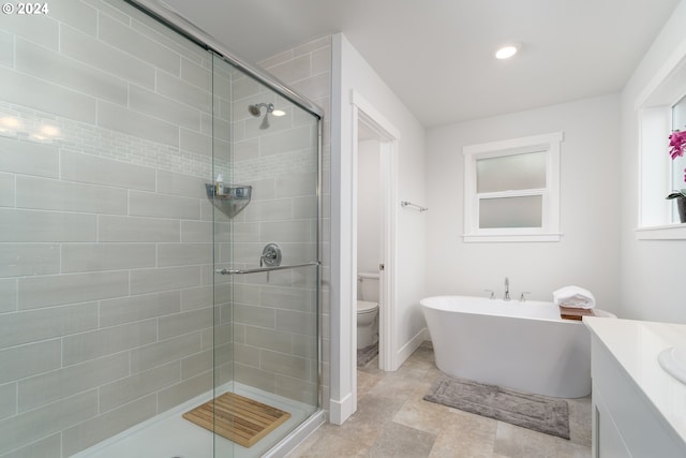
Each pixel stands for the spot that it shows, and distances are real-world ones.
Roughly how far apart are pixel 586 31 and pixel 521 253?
1.90m

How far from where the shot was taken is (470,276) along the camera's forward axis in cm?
333

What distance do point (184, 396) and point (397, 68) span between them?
2727mm

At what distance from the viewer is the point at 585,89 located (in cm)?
268

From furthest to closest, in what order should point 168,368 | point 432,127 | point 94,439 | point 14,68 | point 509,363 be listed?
1. point 432,127
2. point 509,363
3. point 168,368
4. point 94,439
5. point 14,68

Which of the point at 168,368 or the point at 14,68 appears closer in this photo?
the point at 14,68

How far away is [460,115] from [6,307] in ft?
11.9

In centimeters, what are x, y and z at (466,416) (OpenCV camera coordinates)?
(81, 122, 203)

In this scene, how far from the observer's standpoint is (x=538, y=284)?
9.93 feet

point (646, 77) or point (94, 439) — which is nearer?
point (94, 439)

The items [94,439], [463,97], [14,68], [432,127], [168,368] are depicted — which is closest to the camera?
[14,68]

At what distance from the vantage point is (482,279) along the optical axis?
10.7 feet

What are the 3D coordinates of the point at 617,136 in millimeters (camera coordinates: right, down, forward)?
(2429, -814, 2752)

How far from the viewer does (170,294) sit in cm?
197

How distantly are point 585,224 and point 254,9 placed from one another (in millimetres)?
3187

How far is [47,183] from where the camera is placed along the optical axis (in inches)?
57.0

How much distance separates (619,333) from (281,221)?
1.61 metres

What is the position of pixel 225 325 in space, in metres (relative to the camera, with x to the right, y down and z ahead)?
(-0.62, 0.51, 1.64)

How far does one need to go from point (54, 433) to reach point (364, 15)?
106 inches

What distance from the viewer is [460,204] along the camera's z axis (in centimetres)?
342

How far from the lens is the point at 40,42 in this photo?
1.41 m

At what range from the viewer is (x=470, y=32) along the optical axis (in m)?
1.97

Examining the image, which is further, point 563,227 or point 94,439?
point 563,227
